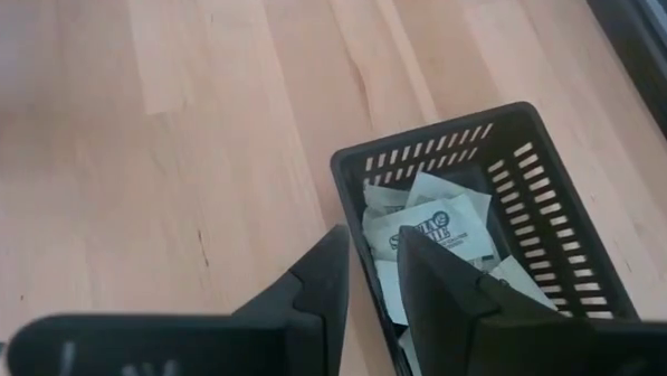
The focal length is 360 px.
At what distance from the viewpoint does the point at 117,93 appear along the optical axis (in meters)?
0.242

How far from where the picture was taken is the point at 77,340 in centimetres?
3.5

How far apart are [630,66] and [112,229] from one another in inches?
14.32

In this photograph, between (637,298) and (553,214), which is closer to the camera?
(553,214)

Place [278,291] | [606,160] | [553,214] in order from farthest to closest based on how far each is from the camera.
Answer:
[606,160]
[553,214]
[278,291]

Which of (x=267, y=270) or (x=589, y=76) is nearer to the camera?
(x=267, y=270)

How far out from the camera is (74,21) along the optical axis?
0.840ft

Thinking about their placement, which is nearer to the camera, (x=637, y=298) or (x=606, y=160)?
(x=637, y=298)

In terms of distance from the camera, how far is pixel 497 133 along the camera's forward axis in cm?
20.2

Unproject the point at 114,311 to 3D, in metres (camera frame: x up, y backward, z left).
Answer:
(-0.070, -0.206, 0.124)

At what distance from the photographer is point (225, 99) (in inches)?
9.58

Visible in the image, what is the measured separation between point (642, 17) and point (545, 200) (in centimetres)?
17.4

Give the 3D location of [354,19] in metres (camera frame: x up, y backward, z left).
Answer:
(0.122, -0.263, -0.015)

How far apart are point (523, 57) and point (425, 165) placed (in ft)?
0.404

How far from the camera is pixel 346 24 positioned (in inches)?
10.32

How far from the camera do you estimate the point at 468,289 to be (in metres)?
0.067

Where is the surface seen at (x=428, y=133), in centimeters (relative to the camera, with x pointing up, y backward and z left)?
(2.8, -18.4, -4.8)

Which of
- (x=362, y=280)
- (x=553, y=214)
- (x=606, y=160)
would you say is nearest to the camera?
(x=553, y=214)

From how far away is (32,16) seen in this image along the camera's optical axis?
0.256 metres

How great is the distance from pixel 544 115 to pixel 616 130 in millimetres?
50

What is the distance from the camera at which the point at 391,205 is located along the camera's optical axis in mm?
216

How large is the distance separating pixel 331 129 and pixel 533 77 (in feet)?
0.488

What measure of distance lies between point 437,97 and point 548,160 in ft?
0.289
